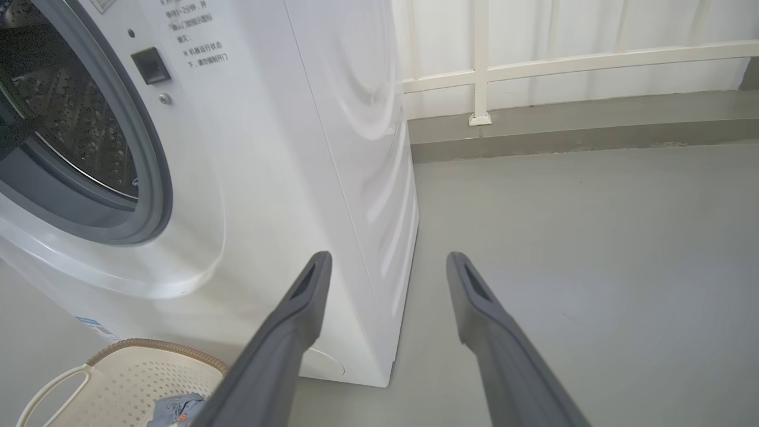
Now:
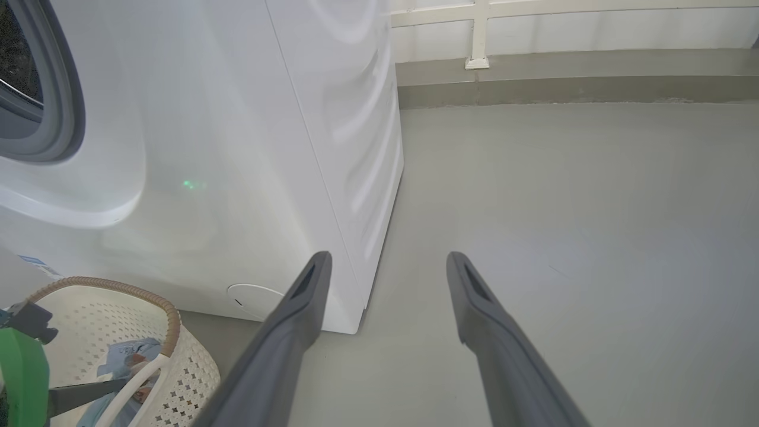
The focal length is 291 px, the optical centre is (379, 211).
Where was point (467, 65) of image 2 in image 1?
[471, 122]
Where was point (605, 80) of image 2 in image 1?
[601, 130]
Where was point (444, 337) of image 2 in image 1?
[469, 388]
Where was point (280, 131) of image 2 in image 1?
[332, 228]
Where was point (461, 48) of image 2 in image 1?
[464, 106]
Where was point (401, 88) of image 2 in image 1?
[413, 145]
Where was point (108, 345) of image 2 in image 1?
[154, 400]
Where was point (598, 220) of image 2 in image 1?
[606, 268]
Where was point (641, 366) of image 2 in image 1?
[656, 412]
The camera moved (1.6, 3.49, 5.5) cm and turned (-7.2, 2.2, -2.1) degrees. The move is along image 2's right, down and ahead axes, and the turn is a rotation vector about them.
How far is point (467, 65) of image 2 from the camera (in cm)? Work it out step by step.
Same point in image 1: (471, 122)
Lens distortion: small
With the camera's turn undone = (471, 122) rotated by (7.2, -2.2, 2.1) degrees = (467, 85)
Disparity in y = 85 - 65 = 20 px
Pixels from centre = 85 - 211 = -126 px
Depth = (focal length × move down - pixels from centre × move ahead) / disparity = (291 × 3.49 - (-126) × 5.5) / 20 = (1015.59 - (-693)) / 20 = 1708.59 / 20 = 85.4 cm
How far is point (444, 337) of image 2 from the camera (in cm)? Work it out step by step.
Same point in image 1: (469, 388)
Lens distortion: small
With the camera's turn undone = (469, 388) rotated by (7.2, -2.2, 2.1) degrees = (446, 342)
Disparity in y = 342 - 337 = 5 px, too small to triangulate
Estimated depth ≈ 37.7 cm
